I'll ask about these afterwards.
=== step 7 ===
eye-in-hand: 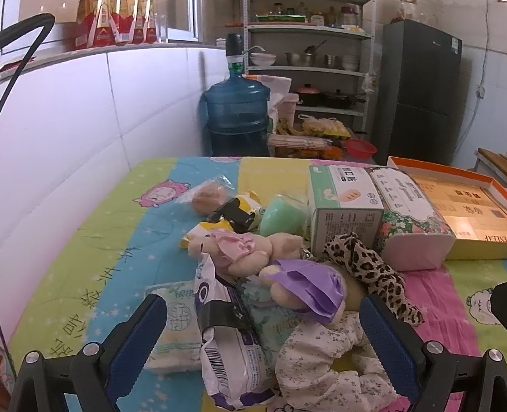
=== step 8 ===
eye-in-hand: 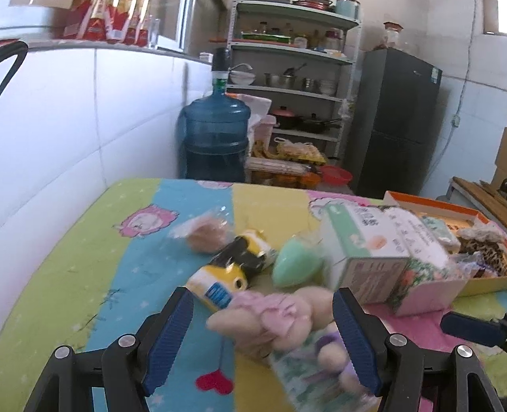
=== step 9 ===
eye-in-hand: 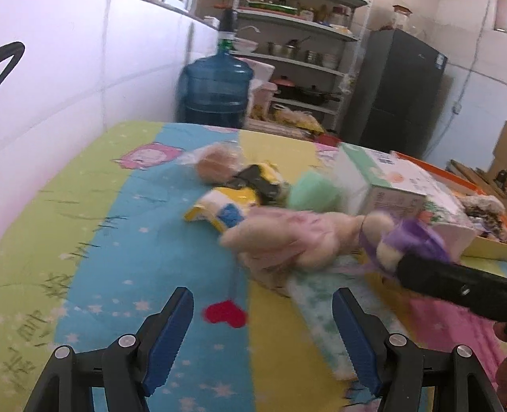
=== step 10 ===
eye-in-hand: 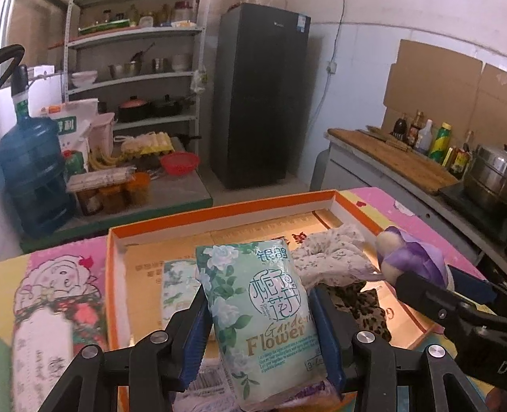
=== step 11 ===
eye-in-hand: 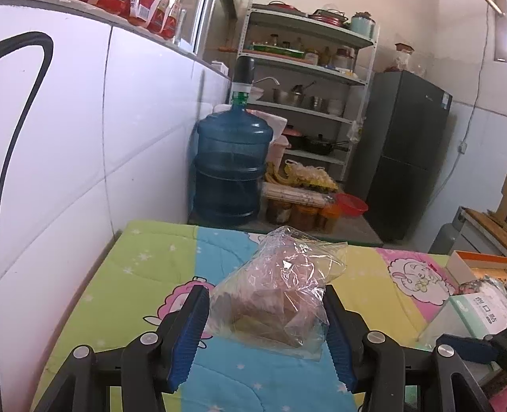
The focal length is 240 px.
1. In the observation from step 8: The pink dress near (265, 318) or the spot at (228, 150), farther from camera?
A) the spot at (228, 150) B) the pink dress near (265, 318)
A) the spot at (228, 150)
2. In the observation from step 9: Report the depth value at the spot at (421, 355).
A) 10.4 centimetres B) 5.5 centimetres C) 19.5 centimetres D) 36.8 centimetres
B) 5.5 centimetres
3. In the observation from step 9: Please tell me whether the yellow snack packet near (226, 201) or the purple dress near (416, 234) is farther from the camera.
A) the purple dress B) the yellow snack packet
B) the yellow snack packet
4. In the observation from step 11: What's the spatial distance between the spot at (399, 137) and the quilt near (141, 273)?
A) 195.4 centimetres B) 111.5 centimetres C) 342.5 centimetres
A) 195.4 centimetres
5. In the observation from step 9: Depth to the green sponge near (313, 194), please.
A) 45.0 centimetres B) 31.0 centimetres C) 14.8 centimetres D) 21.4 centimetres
D) 21.4 centimetres
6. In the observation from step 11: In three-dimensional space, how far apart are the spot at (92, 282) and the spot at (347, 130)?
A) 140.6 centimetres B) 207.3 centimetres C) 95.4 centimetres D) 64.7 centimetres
B) 207.3 centimetres
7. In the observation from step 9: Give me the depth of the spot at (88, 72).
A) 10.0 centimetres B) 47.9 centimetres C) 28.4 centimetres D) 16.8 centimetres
C) 28.4 centimetres
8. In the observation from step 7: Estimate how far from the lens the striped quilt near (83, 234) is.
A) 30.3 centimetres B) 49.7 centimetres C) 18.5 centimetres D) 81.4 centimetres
A) 30.3 centimetres
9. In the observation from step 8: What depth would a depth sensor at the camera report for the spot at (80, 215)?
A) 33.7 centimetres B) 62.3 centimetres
A) 33.7 centimetres
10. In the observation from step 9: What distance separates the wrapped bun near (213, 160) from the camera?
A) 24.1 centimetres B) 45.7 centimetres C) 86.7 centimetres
A) 24.1 centimetres
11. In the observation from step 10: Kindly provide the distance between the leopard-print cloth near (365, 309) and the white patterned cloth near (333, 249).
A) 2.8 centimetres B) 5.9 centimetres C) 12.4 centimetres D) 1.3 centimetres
B) 5.9 centimetres
